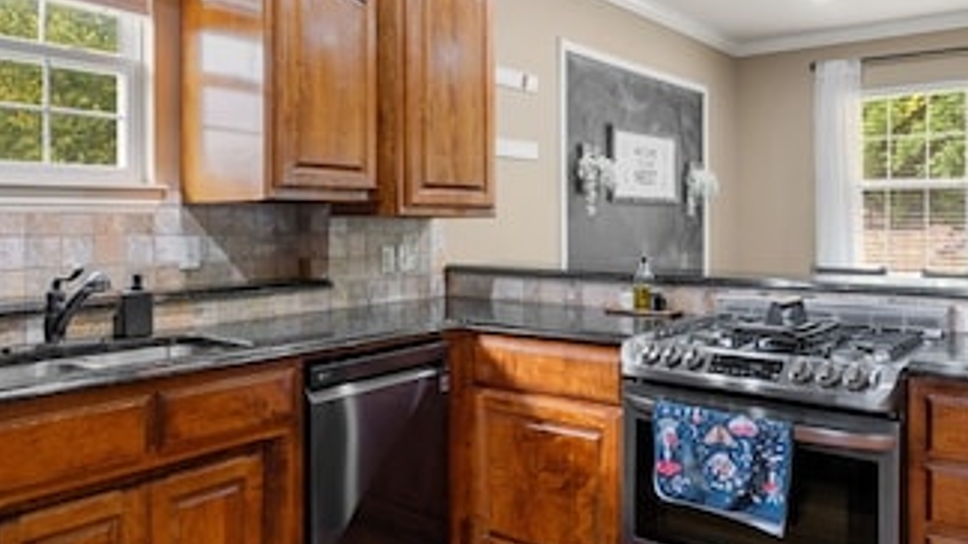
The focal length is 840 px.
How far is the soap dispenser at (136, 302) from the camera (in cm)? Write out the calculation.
Edge pixels: (134, 273), (134, 340)
Actual size ≈ 20.6 cm
Apparent size = 340 - 273 = 67 px
Distance = focal length × actual size / apparent size = 840 × 20.6 / 67 = 258.3 cm
